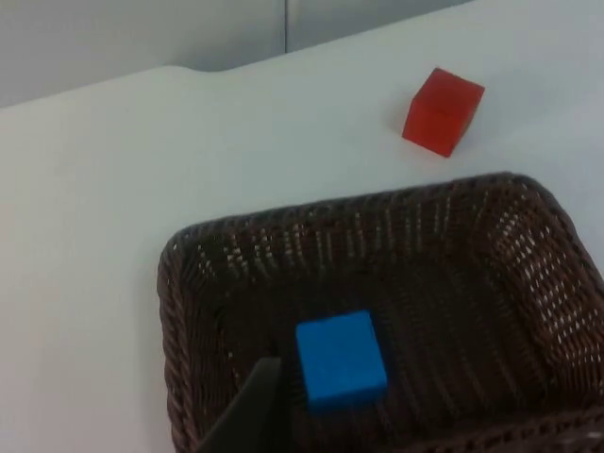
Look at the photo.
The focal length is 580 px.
the spot at pixel (258, 22) to the spot at pixel (469, 344) depth separation	16.0 cm
range to the spot at pixel (463, 29)	62.6 cm
Euclidean distance the spot at pixel (258, 22) to the spot at pixel (494, 176)	29.5 cm
nearer of the spot at pixel (373, 104) and the spot at pixel (494, 176)	the spot at pixel (494, 176)
sensor-to-spot at pixel (529, 323) distance	43.5 cm
the spot at pixel (126, 246) depth (from camera)	47.1 cm
spatial distance the spot at pixel (469, 344) to the spot at pixel (126, 246)	27.8 cm
distance the spot at pixel (373, 104) to the spot at pixel (529, 323)	25.4 cm
